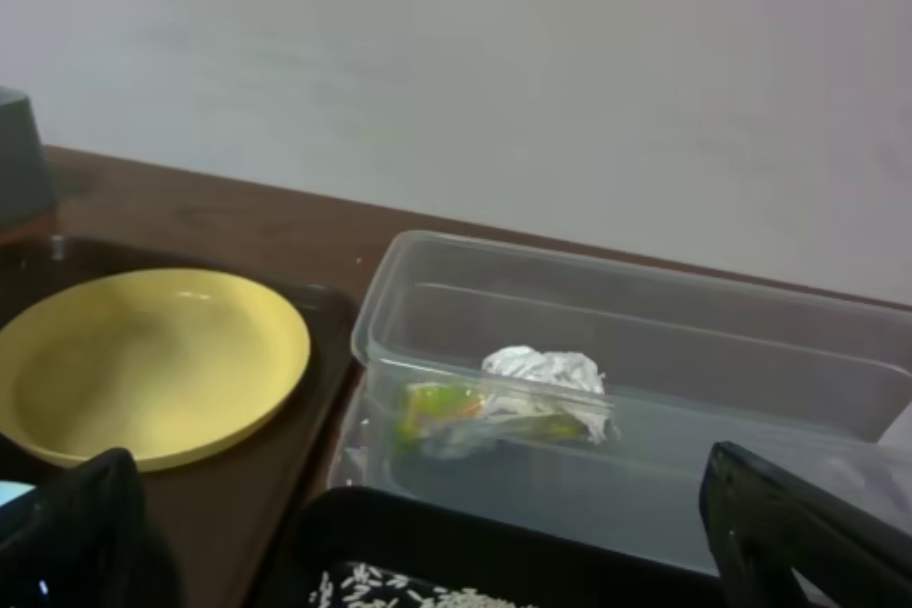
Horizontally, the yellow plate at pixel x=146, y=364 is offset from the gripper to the left.
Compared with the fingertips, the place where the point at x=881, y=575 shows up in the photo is lower.
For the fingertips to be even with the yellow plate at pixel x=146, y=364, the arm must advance 23.3 centimetres.
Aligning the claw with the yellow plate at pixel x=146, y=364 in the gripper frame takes 16.7 centimetres left and 12.1 centimetres down.
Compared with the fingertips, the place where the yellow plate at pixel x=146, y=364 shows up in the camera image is higher.
